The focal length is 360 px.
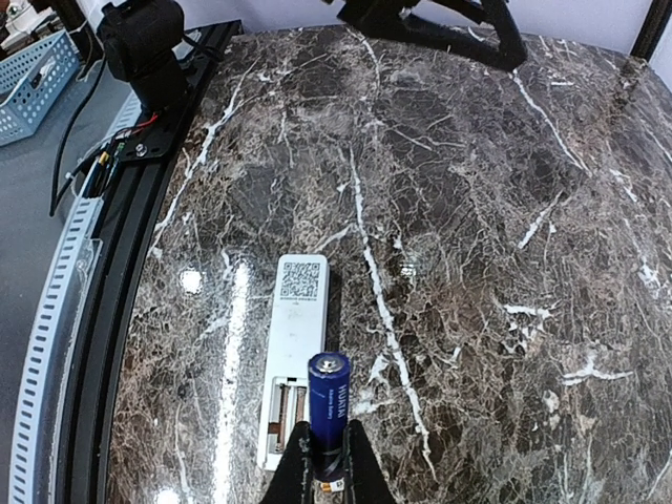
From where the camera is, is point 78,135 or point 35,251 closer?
point 35,251

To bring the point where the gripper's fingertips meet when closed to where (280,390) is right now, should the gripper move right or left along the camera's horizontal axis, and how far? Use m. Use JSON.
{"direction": "left", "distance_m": 0.029}

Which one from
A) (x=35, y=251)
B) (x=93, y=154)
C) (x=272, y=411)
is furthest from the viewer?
(x=93, y=154)

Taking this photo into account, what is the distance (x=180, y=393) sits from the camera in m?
0.238

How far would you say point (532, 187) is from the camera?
0.947 ft

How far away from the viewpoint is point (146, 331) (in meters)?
0.264

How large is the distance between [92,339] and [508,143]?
0.430 meters

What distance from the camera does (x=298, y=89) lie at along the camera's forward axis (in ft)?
1.242

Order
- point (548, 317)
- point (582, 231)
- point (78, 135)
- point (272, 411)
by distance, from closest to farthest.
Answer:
point (272, 411) → point (548, 317) → point (582, 231) → point (78, 135)

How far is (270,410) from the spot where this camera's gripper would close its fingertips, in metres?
0.132

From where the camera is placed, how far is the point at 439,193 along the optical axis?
295mm

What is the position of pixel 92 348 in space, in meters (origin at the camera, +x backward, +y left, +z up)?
(-0.259, 0.202, -0.082)

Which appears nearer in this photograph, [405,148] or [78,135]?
[405,148]

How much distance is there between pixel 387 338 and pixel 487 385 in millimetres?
79

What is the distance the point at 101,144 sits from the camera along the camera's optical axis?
0.381 m

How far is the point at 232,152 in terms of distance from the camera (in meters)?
0.342

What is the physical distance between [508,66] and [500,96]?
249 millimetres

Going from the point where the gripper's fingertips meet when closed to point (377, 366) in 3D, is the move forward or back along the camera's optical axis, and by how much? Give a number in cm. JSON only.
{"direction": "forward", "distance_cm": 14.2}

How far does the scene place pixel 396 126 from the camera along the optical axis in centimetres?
33.6

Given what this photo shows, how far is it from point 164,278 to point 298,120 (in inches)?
8.04

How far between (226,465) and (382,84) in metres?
0.393

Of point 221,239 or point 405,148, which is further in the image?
point 405,148

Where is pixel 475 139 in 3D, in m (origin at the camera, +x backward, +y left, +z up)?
(-0.320, -0.146, 0.112)

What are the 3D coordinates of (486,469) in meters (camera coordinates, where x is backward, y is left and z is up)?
(-0.193, -0.106, -0.144)

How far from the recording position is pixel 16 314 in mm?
279

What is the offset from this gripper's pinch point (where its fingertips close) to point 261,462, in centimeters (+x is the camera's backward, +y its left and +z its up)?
(-10.1, 4.0, -7.7)

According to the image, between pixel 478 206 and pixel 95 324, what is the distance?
35.4 cm
